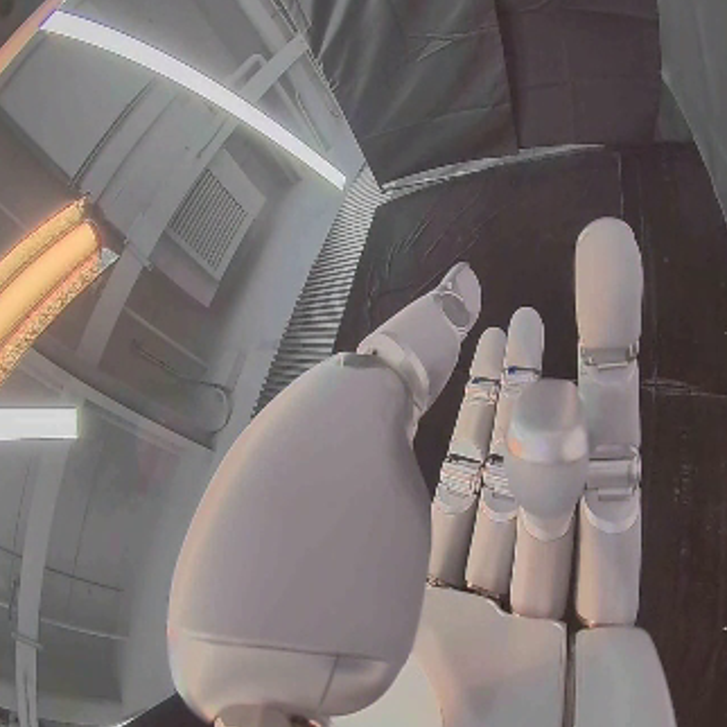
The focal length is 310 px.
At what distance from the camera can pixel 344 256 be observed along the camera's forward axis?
1.369 meters

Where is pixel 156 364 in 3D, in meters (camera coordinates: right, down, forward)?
(-1.130, -0.022, 1.493)

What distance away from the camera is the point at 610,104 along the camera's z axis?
2.407 ft

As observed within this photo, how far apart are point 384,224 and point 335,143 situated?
1392mm

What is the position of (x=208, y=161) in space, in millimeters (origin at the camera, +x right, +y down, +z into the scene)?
(-893, -928, 1537)

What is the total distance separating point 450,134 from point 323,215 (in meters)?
0.822

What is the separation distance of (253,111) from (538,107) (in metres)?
1.244

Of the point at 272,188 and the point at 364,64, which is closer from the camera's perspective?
the point at 364,64

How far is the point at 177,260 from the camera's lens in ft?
5.138

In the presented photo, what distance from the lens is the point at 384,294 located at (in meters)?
1.097

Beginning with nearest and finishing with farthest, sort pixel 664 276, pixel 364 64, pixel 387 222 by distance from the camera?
1. pixel 664 276
2. pixel 364 64
3. pixel 387 222

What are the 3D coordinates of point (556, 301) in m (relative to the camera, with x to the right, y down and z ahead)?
(0.506, -0.145, 0.711)

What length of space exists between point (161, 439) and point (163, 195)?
100.8cm

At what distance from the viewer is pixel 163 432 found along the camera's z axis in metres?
1.315

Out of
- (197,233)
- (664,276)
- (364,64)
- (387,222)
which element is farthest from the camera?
(197,233)

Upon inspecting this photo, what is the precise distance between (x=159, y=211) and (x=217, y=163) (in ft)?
1.587

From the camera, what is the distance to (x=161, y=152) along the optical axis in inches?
54.57

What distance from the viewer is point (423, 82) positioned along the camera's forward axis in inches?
38.86

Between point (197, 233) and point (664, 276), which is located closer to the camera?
point (664, 276)

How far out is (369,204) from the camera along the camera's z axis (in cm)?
145.5

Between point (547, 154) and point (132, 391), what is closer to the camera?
point (547, 154)

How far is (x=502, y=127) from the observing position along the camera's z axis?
38.90 inches

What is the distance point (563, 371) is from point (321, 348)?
84.1 cm
